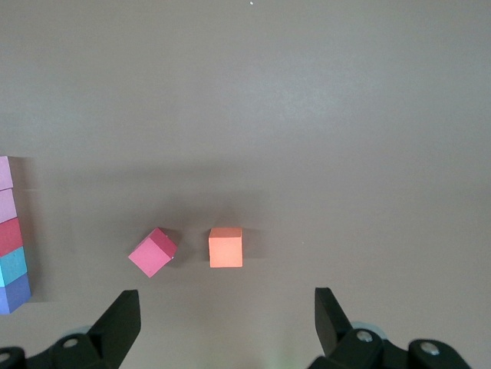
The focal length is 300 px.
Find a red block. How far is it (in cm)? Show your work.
Pixel: (11, 238)
Edge pixels: (11, 219), (11, 251)
Span in the image = 251 − 219 = 32 px
Physical span ≈ 6.4 cm
Distance from the camera = focal length × physical span ÷ span in the image = 300 × 6.4 ÷ 32 = 60.0 cm
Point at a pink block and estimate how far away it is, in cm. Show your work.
Pixel: (156, 250)
Edge pixels: (139, 267), (168, 238)
Span in the image = √((168 − 139)² + (267 − 238)²) = 41 px
Physical span ≈ 7.6 cm
Distance from the camera = focal length × physical span ÷ span in the image = 300 × 7.6 ÷ 41 = 55.6 cm
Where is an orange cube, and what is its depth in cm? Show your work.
Pixel: (225, 240)
Edge pixels: (225, 227), (225, 267)
Span in the image = 267 − 227 = 40 px
Physical span ≈ 7.6 cm
Distance from the camera = focal length × physical span ÷ span in the image = 300 × 7.6 ÷ 40 = 57.0 cm
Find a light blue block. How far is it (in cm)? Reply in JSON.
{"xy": [12, 263], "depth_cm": 58.7}
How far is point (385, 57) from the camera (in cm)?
54.8
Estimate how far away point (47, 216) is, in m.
0.602
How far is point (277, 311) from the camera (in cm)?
65.0
